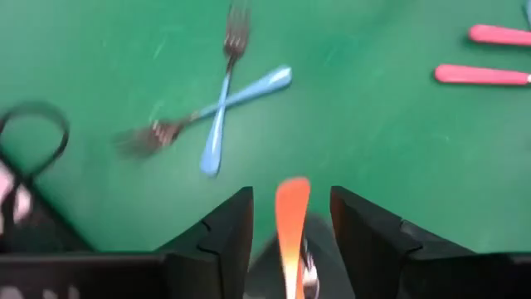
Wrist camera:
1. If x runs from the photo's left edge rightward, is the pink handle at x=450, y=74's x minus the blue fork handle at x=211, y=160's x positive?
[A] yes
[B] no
A
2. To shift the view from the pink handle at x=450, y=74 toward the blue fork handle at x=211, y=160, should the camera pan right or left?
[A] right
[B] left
B
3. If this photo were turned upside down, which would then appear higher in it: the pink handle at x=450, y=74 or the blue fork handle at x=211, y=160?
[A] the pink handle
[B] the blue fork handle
B
